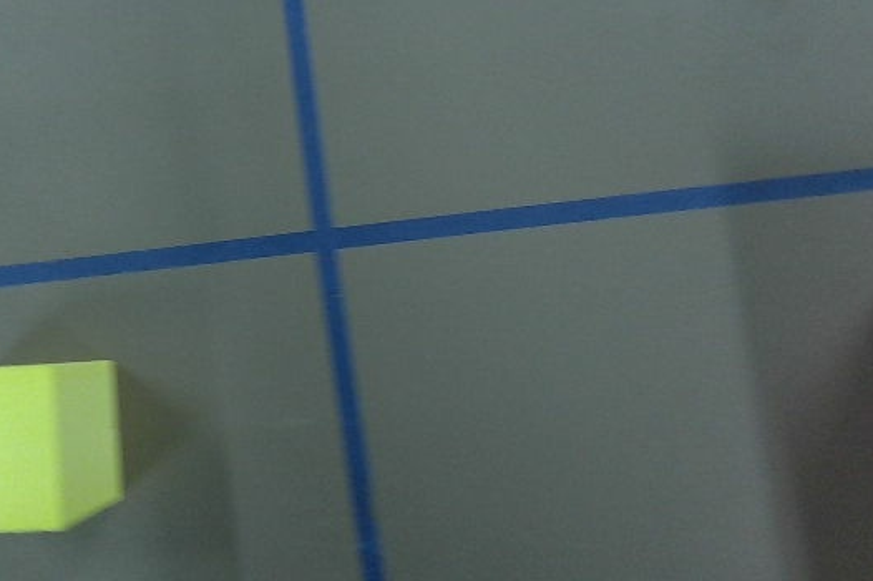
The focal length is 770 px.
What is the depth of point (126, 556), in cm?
34.5
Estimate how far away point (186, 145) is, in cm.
35.6
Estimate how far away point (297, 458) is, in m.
0.337
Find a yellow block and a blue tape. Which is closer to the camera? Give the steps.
Yellow block: pixel (12, 444), depth ≈ 27.4 cm
Blue tape: pixel (359, 468), depth ≈ 33.3 cm
Depths: 27.4 < 33.3
Closer to the camera: yellow block
